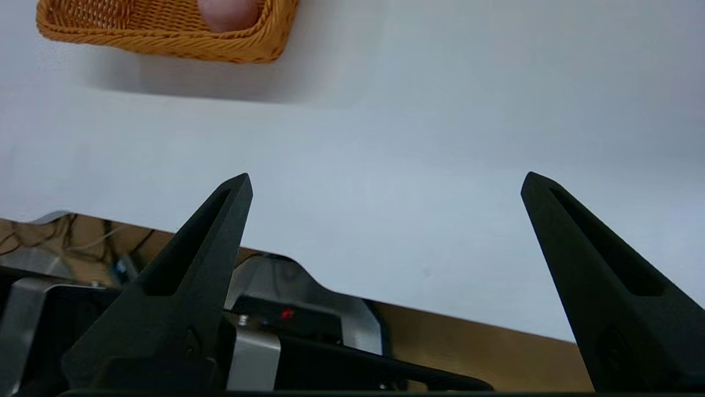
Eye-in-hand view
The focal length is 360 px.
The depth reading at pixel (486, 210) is 33 cm.
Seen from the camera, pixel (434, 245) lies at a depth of 33 cm.
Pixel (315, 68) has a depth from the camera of 41 cm.
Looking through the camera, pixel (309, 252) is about 35 cm away.
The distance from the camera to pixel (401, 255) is 33 cm.
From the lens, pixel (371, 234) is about 34 cm away.
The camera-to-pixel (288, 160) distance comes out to 38 cm.
